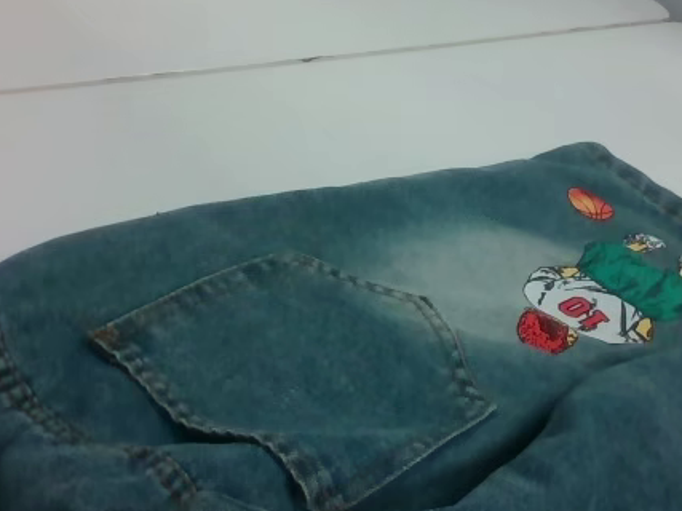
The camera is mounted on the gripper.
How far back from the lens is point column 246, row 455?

312 mm

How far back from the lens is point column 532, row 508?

335 mm

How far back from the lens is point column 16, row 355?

319 mm

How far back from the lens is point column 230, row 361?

360 mm

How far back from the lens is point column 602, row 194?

586 mm

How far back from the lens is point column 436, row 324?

415 mm

